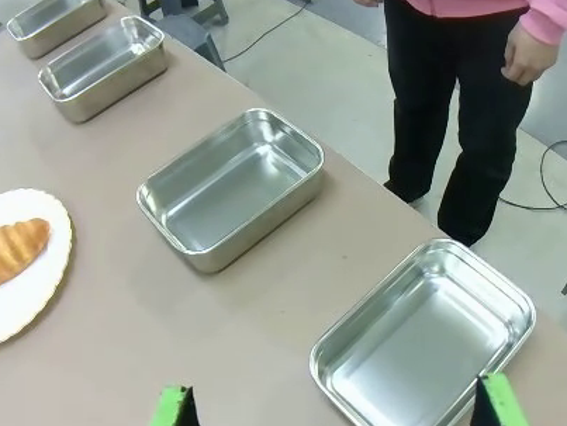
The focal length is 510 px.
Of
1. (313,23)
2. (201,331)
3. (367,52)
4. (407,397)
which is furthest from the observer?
(313,23)

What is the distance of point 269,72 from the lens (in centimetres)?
215.8

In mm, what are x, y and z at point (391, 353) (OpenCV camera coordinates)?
(100, 129, 448)

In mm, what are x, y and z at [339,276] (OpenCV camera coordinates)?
(56, 63, 504)

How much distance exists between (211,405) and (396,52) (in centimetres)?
92.8

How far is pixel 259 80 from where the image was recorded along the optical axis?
2.135 metres

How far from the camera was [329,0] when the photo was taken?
2.429 meters

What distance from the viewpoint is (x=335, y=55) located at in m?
2.165

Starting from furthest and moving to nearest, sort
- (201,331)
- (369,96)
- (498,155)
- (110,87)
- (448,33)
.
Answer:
1. (369,96)
2. (498,155)
3. (448,33)
4. (110,87)
5. (201,331)

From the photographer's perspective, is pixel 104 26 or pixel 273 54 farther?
pixel 273 54

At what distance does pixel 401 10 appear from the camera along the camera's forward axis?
97.2 centimetres

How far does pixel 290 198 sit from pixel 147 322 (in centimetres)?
19.5

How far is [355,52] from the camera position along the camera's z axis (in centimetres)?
216.1

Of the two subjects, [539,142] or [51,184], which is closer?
[51,184]

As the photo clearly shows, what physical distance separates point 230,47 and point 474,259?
82.86 inches

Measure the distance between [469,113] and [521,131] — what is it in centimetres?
90.8

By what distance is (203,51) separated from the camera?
5.226ft

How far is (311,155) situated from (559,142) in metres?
1.573

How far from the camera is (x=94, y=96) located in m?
0.670

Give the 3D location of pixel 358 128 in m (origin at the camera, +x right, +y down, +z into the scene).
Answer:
(0.279, -0.321, 1.888)

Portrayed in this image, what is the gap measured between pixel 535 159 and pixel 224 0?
1.803 metres

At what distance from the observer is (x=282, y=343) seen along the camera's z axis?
469 mm

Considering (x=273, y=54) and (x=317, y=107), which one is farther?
(x=273, y=54)
